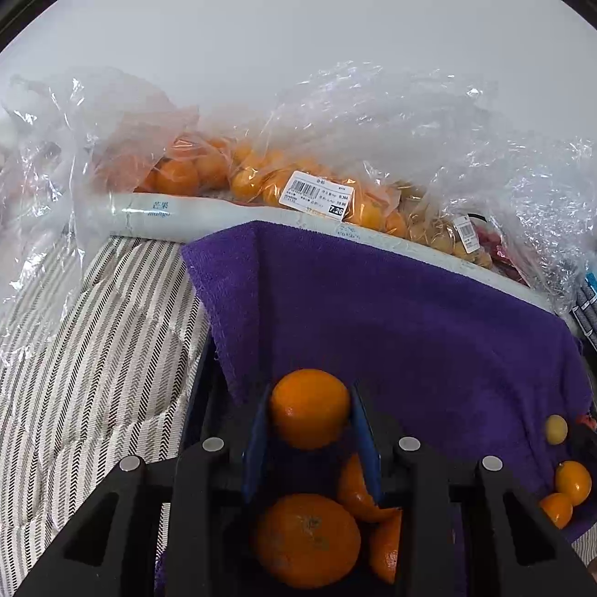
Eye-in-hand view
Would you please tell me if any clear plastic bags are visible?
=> Yes, there are.
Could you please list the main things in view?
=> Orange fruits, plastic bags, a purple cloth, striped fabric, white labels and a black gripper.
How broad is the orange tangerine located at (311, 406), in cm?
=> 3.2 centimeters
From where this photo was taken, how far away is the orange tangerine located at (311, 406), in cm?
=> 10.2 centimeters
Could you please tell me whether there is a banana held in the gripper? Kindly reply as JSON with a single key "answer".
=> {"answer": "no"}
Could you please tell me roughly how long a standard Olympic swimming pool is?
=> About 50 metres.
